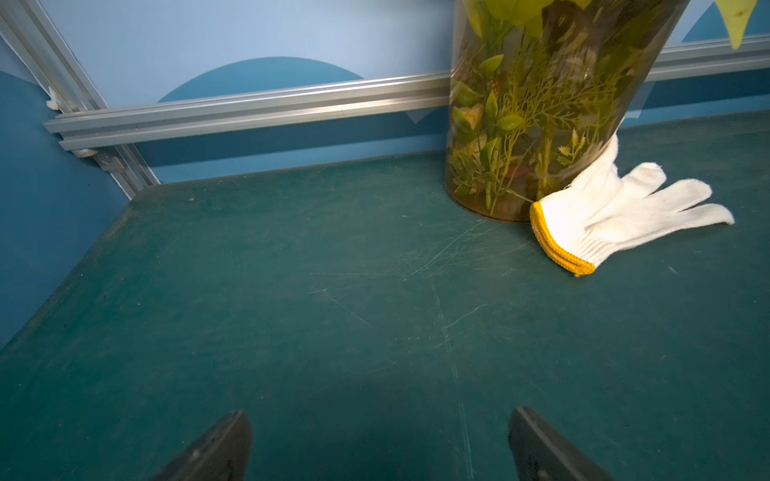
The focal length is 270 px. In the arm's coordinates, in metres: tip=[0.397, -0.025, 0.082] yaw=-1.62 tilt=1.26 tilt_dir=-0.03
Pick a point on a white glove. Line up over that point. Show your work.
White glove: at (617, 212)
Where the gripper would land: (388, 460)
Offset right in the image ≈ 0.210 m
Offset up in the image ≈ 0.167 m
Image right, in the arm's axes = (cos(yaw), sin(yaw)) = (cos(-1.62), sin(-1.62)) = (-0.049, -0.999)
Image up, in the arm's axes = (-sin(yaw), cos(yaw)) = (0.999, -0.049)
Move = offset right × image right + offset up × image up = 0.210 × (-0.049, -0.999) + 0.167 × (0.999, -0.049) = (0.157, -0.218) m
Goal = tip + move = (0.397, -0.025) + (0.157, -0.218) = (0.554, -0.243) m
Distance to move = √(0.157² + (-0.218)²) = 0.269 m
Already lined up (within 0.02 m)? 0.269 ≥ 0.02, so no
